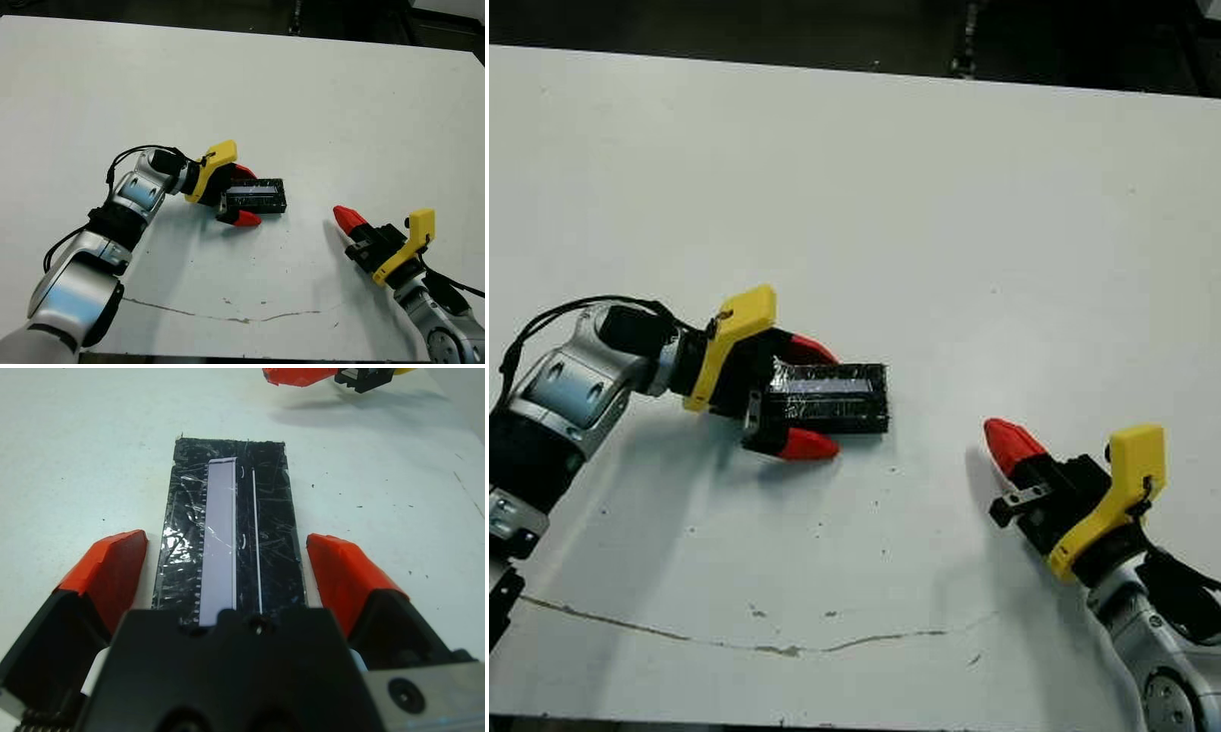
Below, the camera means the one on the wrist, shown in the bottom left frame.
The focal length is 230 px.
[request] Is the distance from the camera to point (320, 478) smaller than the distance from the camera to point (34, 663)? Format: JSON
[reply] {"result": false}
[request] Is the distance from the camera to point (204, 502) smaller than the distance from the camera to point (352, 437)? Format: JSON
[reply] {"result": true}
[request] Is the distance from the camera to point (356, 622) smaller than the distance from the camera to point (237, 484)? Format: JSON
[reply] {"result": true}
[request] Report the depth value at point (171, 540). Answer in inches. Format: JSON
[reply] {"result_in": 4.1}
